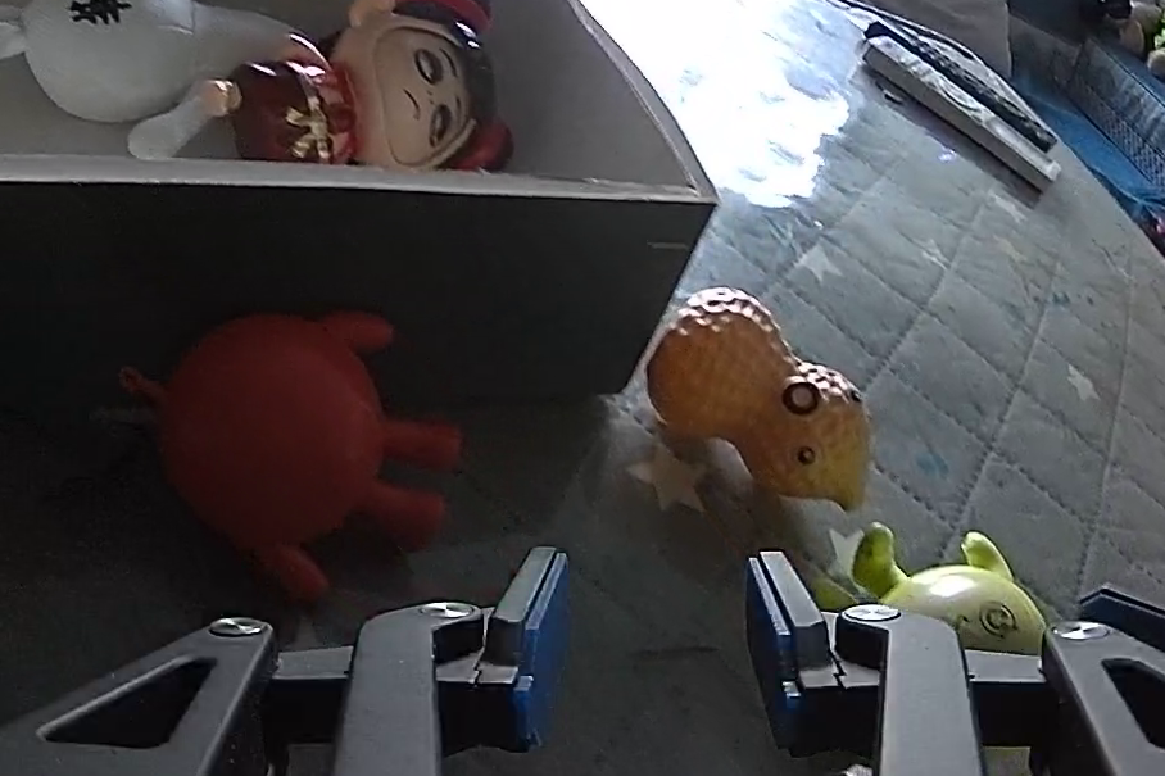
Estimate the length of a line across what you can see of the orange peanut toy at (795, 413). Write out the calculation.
Actual size ≈ 6.3 cm
Opposite edges: (662, 335), (868, 456)
Size in the image = √((868 − 662)² + (456 − 335)²) = 239 px
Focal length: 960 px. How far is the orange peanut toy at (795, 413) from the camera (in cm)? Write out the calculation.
Distance from the camera = focal length × actual size ÷ size in the image = 960 × 6.3 ÷ 239 = 25.3 cm
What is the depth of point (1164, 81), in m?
1.961
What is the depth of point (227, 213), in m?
0.170
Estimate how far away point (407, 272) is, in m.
0.202
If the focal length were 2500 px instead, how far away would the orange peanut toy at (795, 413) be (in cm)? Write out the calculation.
Distance from the camera = focal length × actual size ÷ size in the image = 2500 × 6.3 ÷ 239 = 65.9 cm
